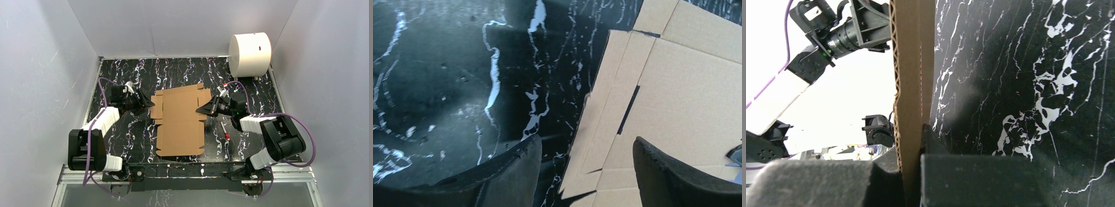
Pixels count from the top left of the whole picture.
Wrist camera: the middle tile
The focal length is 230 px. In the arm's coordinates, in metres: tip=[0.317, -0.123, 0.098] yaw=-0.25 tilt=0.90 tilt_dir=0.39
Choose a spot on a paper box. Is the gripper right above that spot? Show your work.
Paper box: at (696, 86)
Spot straight below the gripper: (521, 103)
Gap right in the image ≈ 0.126 m
Gap up in the image ≈ 0.013 m
Image right, in the arm's axes = (cos(yaw), sin(yaw)) = (cos(-0.25), sin(-0.25)) = (0.969, -0.247)
Image up, in the arm's axes = (-sin(yaw), cos(yaw)) = (0.247, 0.969)
Move = gap right × image right + gap up × image up = 0.126 × (0.969, -0.247) + 0.013 × (0.247, 0.969) = (0.125, -0.019) m
Goal = tip + move = (0.317, -0.123) + (0.125, -0.019) = (0.442, -0.142) m
Distance to move = √(0.125² + (-0.019)²) = 0.126 m
Lined up (within 0.02 m)? 0.126 ≥ 0.02, so no
